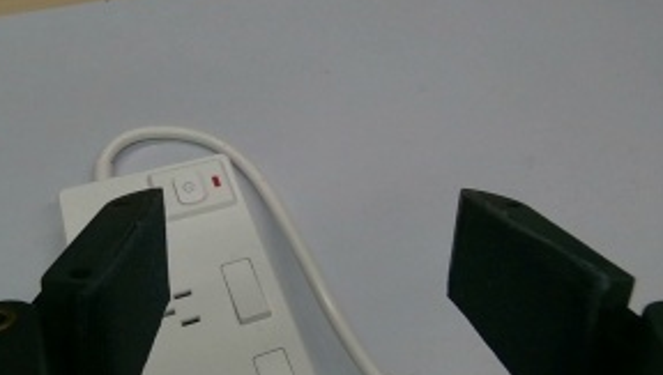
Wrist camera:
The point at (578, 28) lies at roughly 412 mm from the camera.
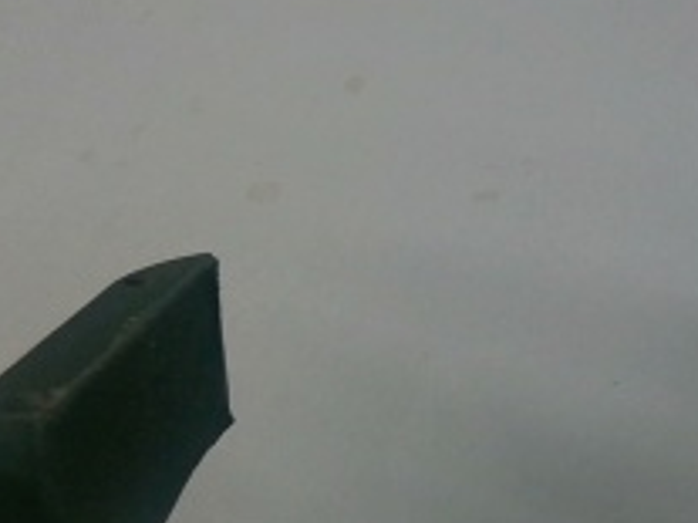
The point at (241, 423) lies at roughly 161 mm from the camera.
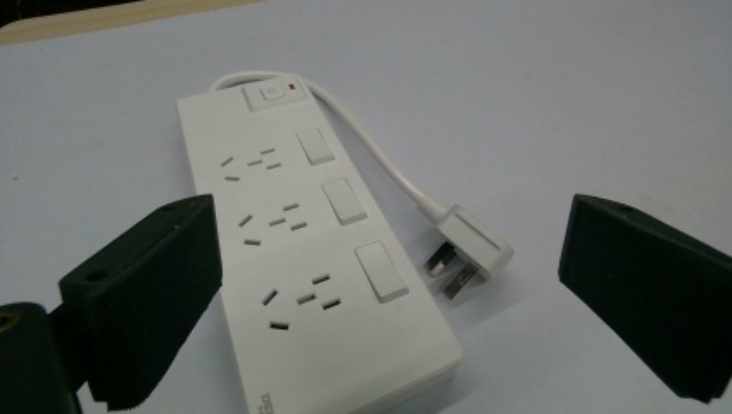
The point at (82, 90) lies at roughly 284 mm from the camera.
